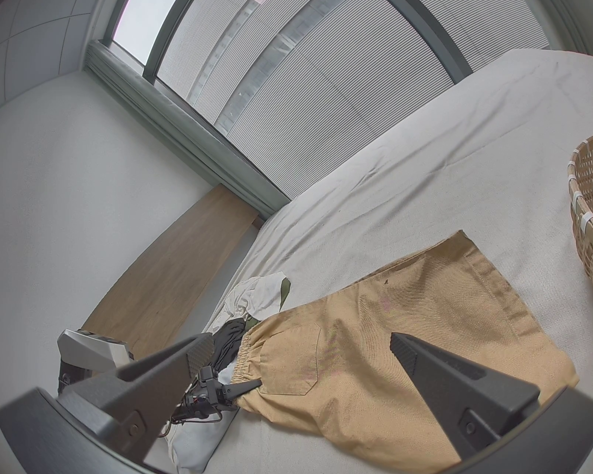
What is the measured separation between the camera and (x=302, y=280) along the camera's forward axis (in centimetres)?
49.7

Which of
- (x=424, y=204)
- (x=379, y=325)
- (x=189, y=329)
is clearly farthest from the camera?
(x=189, y=329)

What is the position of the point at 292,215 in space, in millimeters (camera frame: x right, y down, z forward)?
(-19, -113, 1016)

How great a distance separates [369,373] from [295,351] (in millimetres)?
135

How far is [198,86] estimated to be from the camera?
1.096 metres

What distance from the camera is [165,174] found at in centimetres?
118.9

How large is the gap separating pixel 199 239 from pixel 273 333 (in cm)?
93.5

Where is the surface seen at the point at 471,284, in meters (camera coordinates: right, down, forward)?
(0.204, 0.055, 0.169)

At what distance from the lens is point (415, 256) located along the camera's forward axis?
0.251 meters

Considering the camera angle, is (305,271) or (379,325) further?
(305,271)

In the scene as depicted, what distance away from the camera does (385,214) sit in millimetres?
406

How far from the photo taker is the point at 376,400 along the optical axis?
0.508 ft

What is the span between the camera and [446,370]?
1.83 inches

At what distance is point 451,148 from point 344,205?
0.352m

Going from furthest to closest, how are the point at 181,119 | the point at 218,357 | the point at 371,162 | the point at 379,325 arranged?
1. the point at 181,119
2. the point at 371,162
3. the point at 218,357
4. the point at 379,325

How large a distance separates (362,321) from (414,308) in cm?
7.2

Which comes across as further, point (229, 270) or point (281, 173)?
point (281, 173)

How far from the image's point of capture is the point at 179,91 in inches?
45.22

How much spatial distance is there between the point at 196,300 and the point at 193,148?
1.035 metres

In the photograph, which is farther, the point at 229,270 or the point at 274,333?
the point at 229,270

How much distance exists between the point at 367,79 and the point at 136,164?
5.145 ft

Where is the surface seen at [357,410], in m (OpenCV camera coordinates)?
(0.065, 0.186, 0.154)

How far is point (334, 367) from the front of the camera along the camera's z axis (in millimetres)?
225
